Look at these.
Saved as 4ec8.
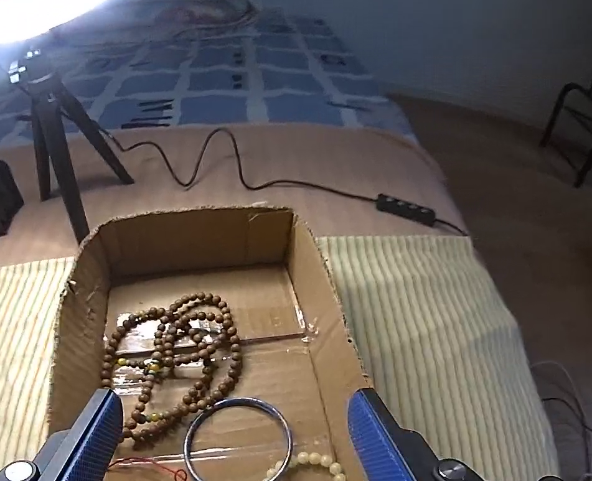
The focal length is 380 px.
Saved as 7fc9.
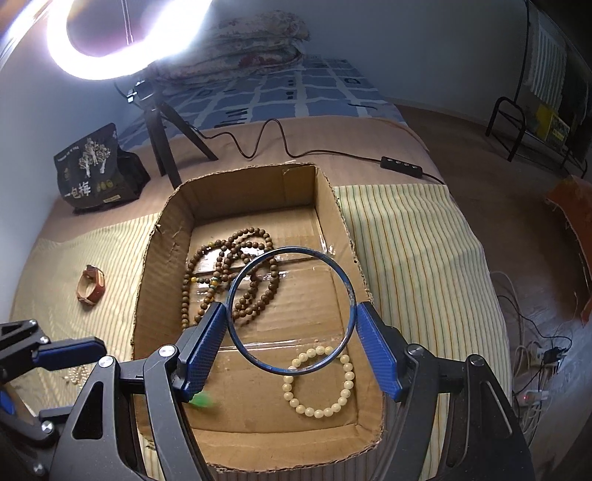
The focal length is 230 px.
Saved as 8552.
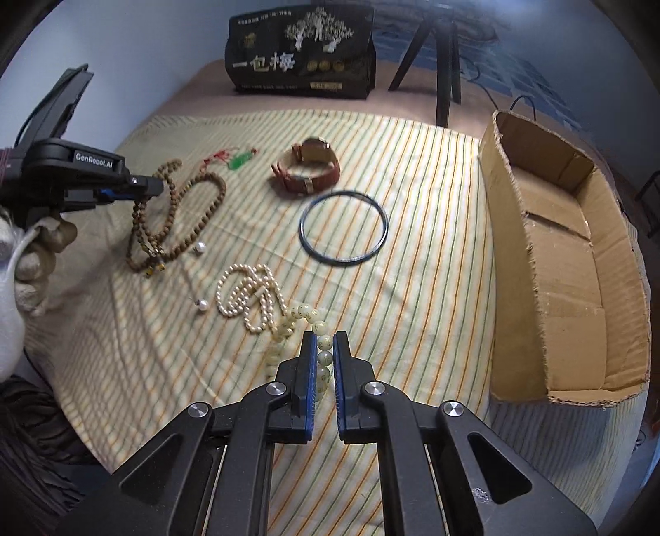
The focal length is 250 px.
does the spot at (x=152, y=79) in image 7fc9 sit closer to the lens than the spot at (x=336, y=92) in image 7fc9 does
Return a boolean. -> True
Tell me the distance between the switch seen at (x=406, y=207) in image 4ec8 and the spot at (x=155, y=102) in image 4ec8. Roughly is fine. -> The switch seen at (x=406, y=207) in image 4ec8 and the spot at (x=155, y=102) in image 4ec8 are 46 cm apart.
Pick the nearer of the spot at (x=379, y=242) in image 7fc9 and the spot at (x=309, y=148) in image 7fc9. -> Measured from the camera, the closer of the spot at (x=379, y=242) in image 7fc9 and the spot at (x=309, y=148) in image 7fc9 is the spot at (x=379, y=242) in image 7fc9.
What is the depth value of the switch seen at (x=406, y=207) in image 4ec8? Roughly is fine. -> The switch seen at (x=406, y=207) in image 4ec8 appears at a camera distance of 41 cm.
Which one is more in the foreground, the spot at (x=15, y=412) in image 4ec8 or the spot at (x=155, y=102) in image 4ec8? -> For the spot at (x=15, y=412) in image 4ec8 versus the spot at (x=155, y=102) in image 4ec8, closer to the camera is the spot at (x=15, y=412) in image 4ec8.
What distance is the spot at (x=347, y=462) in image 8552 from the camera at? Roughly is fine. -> The depth of the spot at (x=347, y=462) in image 8552 is 13 cm.
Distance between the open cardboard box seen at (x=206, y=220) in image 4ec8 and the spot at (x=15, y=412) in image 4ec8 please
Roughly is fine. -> The segment joining the open cardboard box seen at (x=206, y=220) in image 4ec8 and the spot at (x=15, y=412) in image 4ec8 has a length of 21 cm.
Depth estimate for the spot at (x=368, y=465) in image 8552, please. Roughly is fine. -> Relative to the camera, the spot at (x=368, y=465) in image 8552 sits at a depth of 12 cm.
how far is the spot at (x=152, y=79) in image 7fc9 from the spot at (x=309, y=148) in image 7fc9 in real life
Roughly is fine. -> The segment joining the spot at (x=309, y=148) in image 7fc9 and the spot at (x=152, y=79) in image 7fc9 has a length of 28 cm.
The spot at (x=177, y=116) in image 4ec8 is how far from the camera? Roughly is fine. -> The spot at (x=177, y=116) in image 4ec8 has a depth from the camera of 58 cm.
